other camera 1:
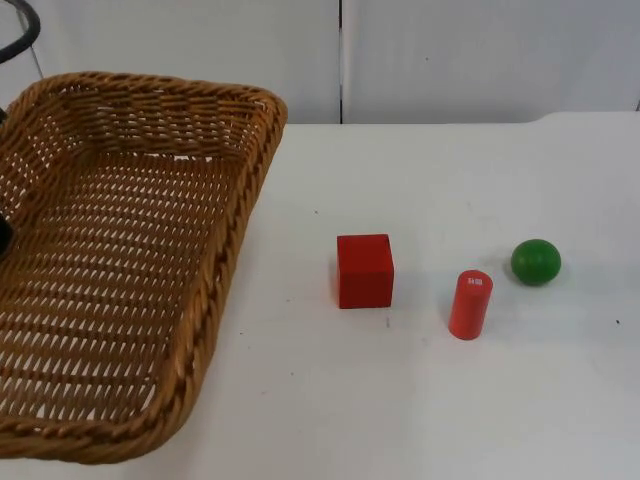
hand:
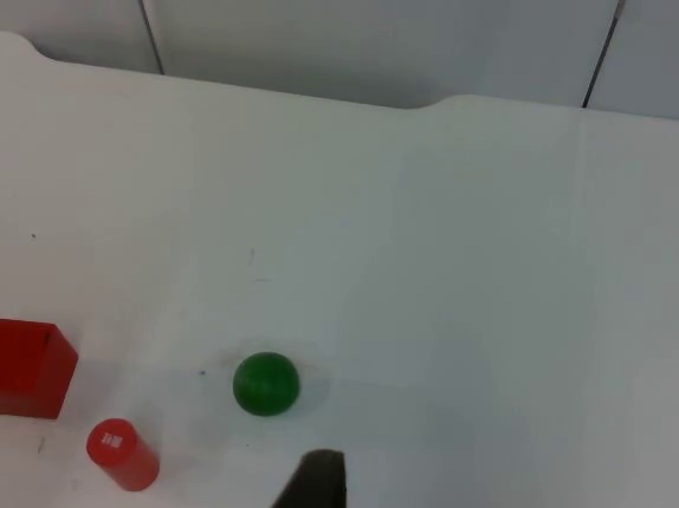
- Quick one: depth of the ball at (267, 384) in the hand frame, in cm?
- 47.6cm.
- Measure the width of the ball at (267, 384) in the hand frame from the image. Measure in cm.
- 4.6cm.
